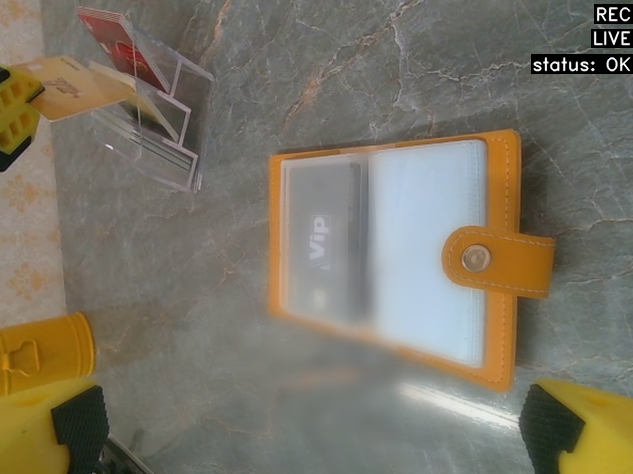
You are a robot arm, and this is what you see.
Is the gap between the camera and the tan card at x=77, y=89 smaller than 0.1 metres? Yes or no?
No.
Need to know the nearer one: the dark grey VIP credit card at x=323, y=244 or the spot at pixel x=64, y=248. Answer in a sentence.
It's the dark grey VIP credit card at x=323, y=244.
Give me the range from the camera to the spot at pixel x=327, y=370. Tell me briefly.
Roughly 0.256 metres from the viewpoint.
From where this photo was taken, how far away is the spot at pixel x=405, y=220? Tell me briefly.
Somewhere near 0.198 metres.
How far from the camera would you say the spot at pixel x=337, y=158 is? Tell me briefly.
Somewhere near 0.225 metres.
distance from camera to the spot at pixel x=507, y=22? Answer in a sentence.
Its depth is about 0.170 metres.
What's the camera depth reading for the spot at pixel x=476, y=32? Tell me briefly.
Close to 0.179 metres.
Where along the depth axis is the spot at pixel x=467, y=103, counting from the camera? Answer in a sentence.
It's about 0.183 metres away.
